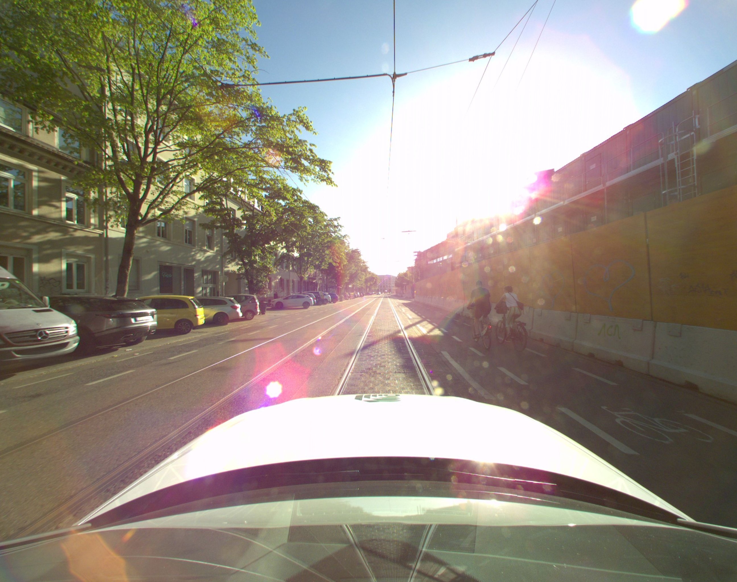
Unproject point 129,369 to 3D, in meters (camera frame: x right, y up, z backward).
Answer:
(-5.40, -1.76, -6.09)

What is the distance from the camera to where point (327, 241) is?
32505 mm

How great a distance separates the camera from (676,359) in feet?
15.2

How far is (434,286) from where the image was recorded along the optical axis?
2745 centimetres

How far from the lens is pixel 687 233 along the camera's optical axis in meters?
4.47

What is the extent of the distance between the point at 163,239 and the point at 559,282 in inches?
859

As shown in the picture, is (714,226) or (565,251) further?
(565,251)

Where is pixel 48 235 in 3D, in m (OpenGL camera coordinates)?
(-13.90, 2.27, -11.77)

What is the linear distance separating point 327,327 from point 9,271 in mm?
8836

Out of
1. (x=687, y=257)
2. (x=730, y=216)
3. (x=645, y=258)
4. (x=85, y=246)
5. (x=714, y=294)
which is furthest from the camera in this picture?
(x=85, y=246)

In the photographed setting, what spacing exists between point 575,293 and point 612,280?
3.99 ft

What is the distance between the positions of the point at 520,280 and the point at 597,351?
4.08 m

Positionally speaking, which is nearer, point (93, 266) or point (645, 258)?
point (645, 258)

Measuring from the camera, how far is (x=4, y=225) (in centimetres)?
1042

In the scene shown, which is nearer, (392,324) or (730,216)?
(730,216)

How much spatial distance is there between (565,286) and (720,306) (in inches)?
138

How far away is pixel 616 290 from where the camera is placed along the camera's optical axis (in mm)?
5887

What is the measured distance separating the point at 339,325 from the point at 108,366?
7.72 metres

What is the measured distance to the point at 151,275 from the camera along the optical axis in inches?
665

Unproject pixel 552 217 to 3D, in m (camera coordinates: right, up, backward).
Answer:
(11.39, 4.48, -17.52)

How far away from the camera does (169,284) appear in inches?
833

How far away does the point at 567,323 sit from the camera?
24.5 feet

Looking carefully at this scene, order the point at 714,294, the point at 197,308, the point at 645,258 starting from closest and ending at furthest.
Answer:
the point at 714,294 < the point at 645,258 < the point at 197,308
